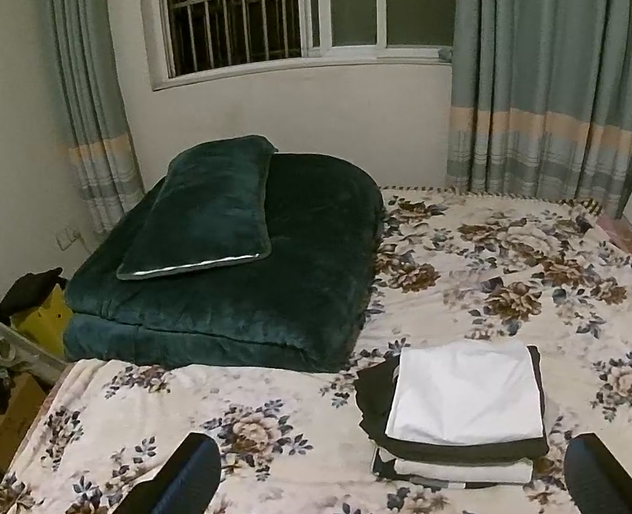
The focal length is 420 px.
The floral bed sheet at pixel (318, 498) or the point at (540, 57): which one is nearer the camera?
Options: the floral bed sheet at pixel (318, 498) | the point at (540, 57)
the floral bed sheet at pixel (318, 498)
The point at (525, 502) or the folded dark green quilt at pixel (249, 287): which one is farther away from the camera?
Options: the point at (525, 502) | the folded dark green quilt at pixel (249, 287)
the folded dark green quilt at pixel (249, 287)
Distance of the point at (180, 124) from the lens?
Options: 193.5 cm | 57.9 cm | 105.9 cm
193.5 cm
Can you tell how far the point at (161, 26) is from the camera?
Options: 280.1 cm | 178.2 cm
178.2 cm
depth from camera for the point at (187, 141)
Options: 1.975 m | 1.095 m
1.975 m
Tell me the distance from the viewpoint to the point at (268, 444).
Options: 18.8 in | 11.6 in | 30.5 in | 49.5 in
30.5 in
